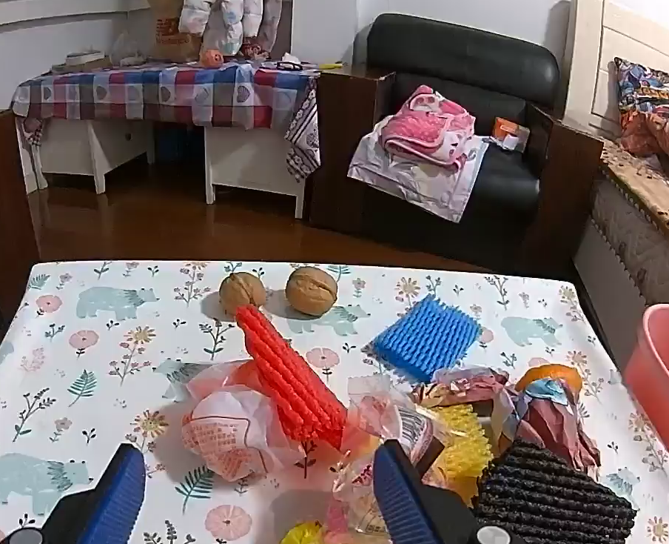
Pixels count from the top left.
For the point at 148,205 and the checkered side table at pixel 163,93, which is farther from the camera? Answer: point at 148,205
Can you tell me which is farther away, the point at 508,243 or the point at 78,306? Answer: point at 508,243
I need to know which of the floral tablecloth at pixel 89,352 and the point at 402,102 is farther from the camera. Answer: point at 402,102
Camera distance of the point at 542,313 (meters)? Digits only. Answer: 0.40
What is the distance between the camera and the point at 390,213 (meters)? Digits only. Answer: 1.49
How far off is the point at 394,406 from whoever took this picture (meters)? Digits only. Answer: 0.21
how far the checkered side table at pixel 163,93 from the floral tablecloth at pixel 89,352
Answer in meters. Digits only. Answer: 1.43
